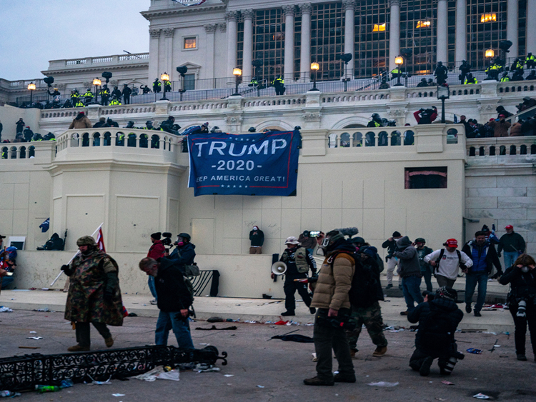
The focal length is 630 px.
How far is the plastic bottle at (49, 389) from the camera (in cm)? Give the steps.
Endpoints: (34, 388), (61, 388)
True size ≈ 27.6 cm
Apparent size = 61 − 34 = 27 px
Distance from the camera = focal length × true size / apparent size = 630 × 27.6 / 27 = 644.0 cm
